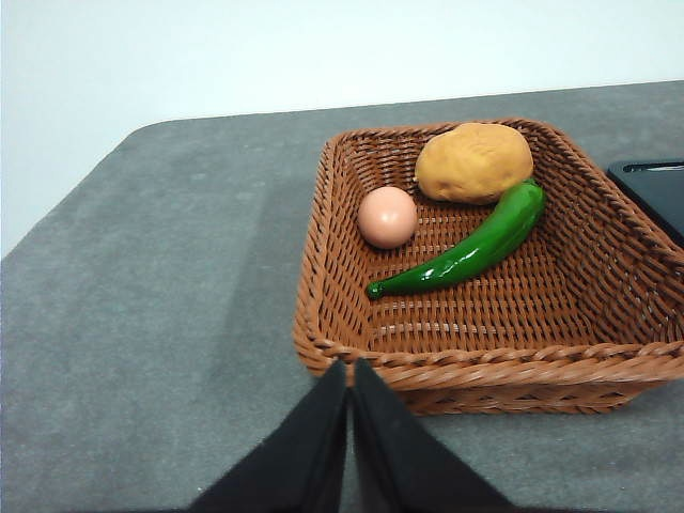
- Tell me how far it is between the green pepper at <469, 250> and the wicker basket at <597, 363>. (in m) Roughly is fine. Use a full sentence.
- The Euclidean distance from the green pepper at <469, 250> to the wicker basket at <597, 363> measures 0.13 m.
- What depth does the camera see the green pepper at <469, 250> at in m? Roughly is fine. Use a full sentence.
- Looking through the camera, the green pepper at <469, 250> is about 0.31 m away.
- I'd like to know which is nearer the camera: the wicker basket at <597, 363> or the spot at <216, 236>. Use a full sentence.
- Of the spot at <216, 236> and the wicker basket at <597, 363>, the one nearer the lens is the wicker basket at <597, 363>.
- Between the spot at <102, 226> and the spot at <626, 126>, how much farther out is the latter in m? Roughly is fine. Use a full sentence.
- The range offset of the spot at <626, 126> beyond the spot at <102, 226> is 0.12 m.
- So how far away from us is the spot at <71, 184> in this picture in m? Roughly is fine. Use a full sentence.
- Measured from the camera, the spot at <71, 184> is 0.74 m away.
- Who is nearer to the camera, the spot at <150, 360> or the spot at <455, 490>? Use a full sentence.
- Between the spot at <150, 360> and the spot at <455, 490>, the lens is nearest to the spot at <455, 490>.
